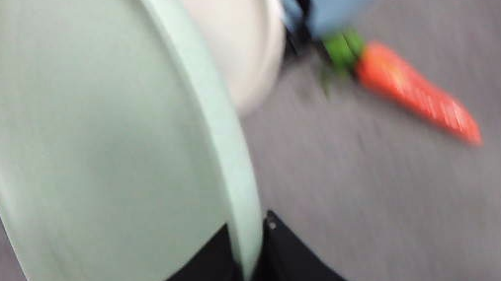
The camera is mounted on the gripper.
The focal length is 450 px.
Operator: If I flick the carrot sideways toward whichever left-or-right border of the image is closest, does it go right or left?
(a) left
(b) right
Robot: (b)
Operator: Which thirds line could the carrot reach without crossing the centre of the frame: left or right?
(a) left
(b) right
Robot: (b)
